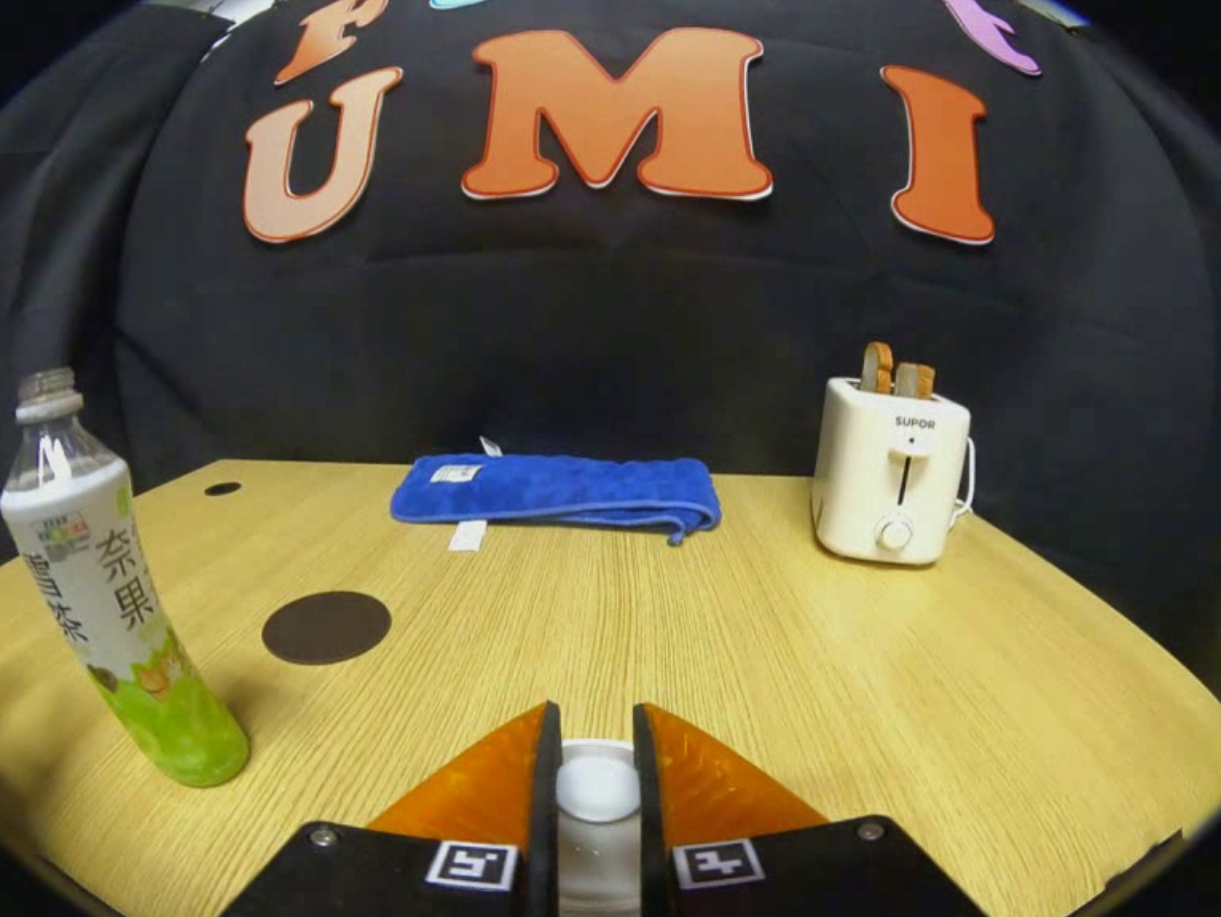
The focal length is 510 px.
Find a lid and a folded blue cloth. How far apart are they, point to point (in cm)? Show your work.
Lid: pixel (598, 785), depth ≈ 11.6 cm
Folded blue cloth: pixel (553, 488), depth ≈ 55.3 cm
Difference in the image plane ≈ 9.7 cm
Depth difference = 55.3 - 11.6 = 43.7 cm
Total distance = sqrt(difference in the image plane^2 + depth difference^2) = sqrt(9.7^2 + 43.7^2) = 44.8 cm
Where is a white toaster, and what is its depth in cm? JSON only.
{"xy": [891, 469], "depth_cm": 39.5}
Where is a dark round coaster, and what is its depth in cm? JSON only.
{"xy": [327, 625], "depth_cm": 32.0}
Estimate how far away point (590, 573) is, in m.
0.429
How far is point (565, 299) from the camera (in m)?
0.604
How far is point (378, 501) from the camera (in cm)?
59.0
